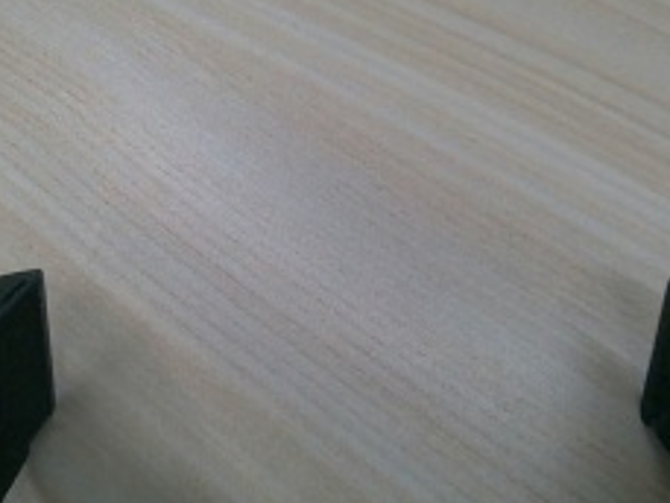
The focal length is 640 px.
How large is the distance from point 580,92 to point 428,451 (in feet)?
0.265

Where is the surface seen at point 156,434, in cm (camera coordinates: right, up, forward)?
(-2.9, -2.9, 10.0)

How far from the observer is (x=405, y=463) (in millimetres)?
101

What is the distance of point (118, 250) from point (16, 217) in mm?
21

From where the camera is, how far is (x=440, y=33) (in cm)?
14.0

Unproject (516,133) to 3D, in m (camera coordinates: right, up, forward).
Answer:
(0.036, 0.024, 0.129)

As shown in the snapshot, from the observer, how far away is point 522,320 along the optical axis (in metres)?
0.112

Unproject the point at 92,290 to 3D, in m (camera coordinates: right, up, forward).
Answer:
(-0.043, -0.007, 0.110)

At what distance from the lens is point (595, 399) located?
0.107 m

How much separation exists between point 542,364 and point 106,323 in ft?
0.243

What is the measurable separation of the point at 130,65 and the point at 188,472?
0.084 m

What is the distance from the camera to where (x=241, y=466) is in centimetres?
9.9

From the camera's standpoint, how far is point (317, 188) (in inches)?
4.77

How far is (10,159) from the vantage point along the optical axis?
120mm

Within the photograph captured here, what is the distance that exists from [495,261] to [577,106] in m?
0.041

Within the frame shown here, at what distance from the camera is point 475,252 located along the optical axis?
117 millimetres

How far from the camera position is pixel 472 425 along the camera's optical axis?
10.4cm

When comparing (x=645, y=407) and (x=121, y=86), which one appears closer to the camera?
(x=645, y=407)

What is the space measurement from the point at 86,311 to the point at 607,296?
0.299ft

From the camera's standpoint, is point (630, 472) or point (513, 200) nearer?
point (630, 472)
